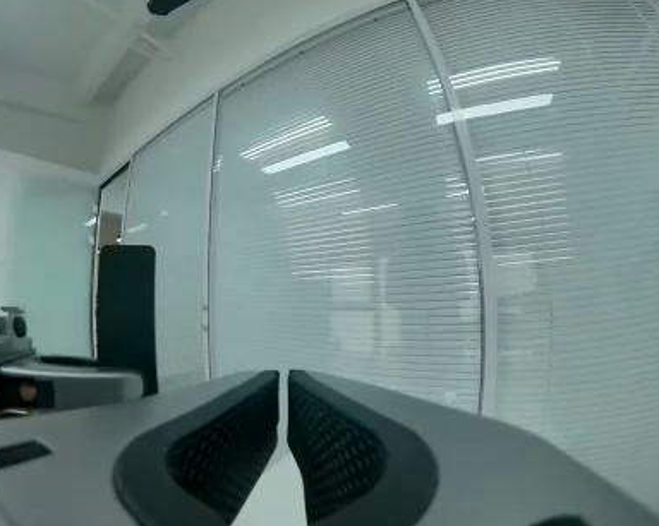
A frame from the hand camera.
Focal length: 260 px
**Question:** From where this photo was taken, how far away is pixel (328, 148)?
**Answer:** 90.0cm.

**Question:** Depth estimate for pixel (390, 112), please.
**Answer:** 80.5cm.

**Question:** How far from the camera would you say pixel (314, 432) is?
**Answer:** 8.4cm.

